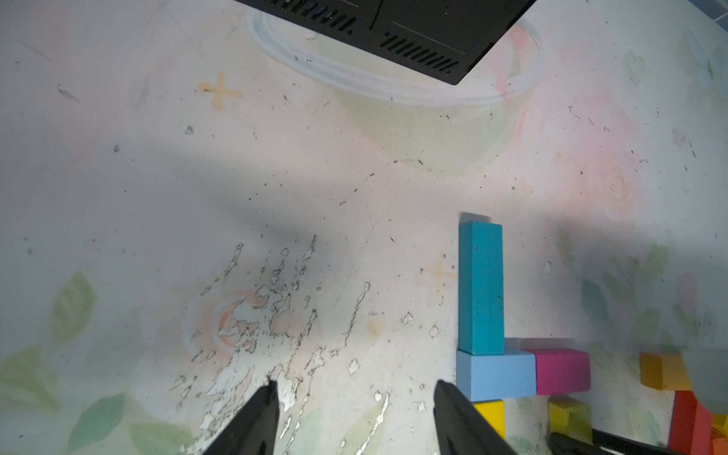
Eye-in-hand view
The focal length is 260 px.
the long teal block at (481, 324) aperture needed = 31 millimetres
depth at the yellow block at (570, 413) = 193 millimetres
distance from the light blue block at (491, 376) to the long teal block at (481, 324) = 33 millimetres
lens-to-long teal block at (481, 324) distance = 178 millimetres
